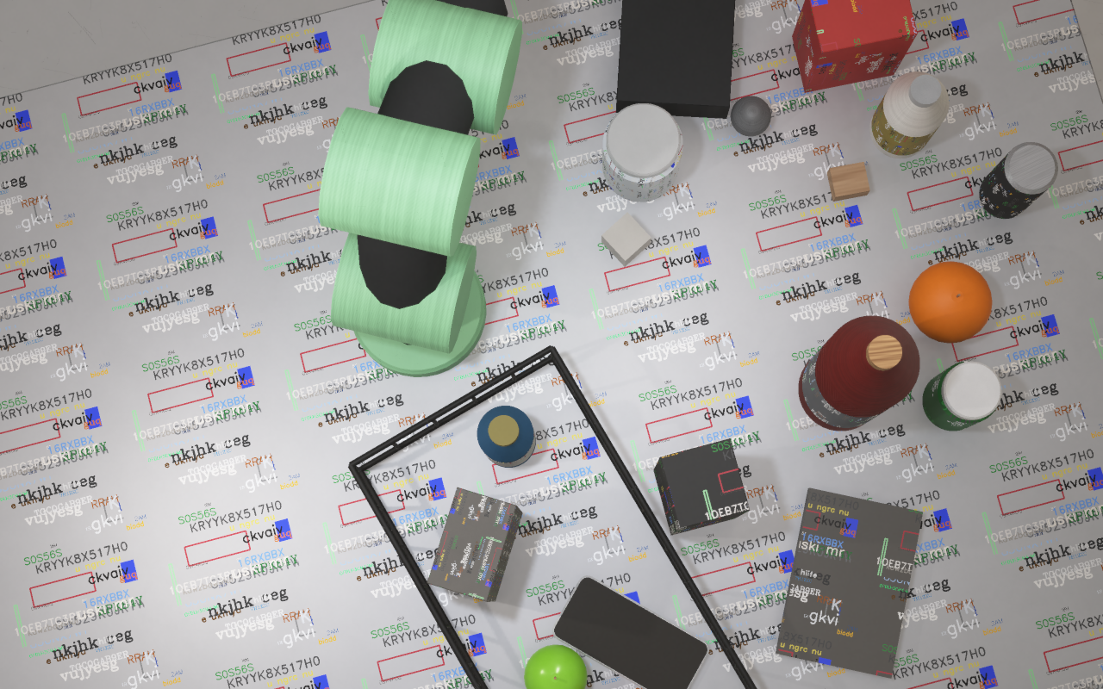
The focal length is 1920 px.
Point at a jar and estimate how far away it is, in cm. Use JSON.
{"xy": [641, 152], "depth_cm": 192.0}
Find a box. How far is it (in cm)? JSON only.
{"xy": [475, 545], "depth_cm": 182.8}
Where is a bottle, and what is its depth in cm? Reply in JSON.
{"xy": [507, 436], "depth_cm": 188.0}
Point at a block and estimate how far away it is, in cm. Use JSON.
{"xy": [848, 181], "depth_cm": 201.1}
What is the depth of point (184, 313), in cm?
203.1
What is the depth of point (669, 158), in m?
1.92
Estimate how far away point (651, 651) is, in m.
1.97
